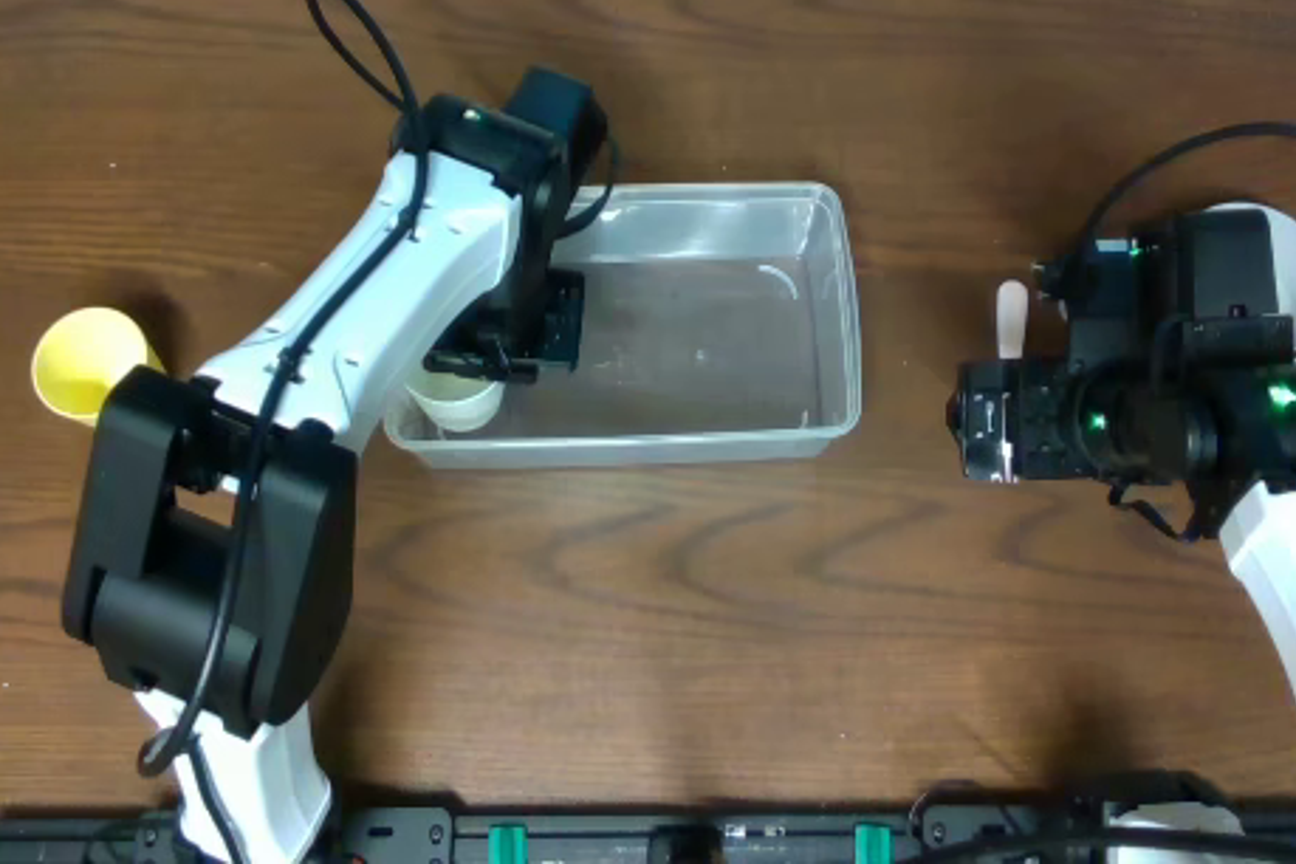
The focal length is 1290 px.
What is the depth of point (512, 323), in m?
0.736
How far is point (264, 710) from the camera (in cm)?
48.1
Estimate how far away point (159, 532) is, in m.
0.499
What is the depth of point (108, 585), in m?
0.486
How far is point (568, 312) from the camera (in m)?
0.782
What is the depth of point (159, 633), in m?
0.483
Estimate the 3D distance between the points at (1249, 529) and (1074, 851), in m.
0.276
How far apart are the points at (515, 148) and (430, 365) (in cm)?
21.1
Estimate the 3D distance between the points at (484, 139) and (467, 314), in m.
0.147
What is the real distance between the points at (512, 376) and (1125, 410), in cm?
34.7
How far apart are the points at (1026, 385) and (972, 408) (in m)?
0.032
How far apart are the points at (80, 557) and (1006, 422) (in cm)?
47.6
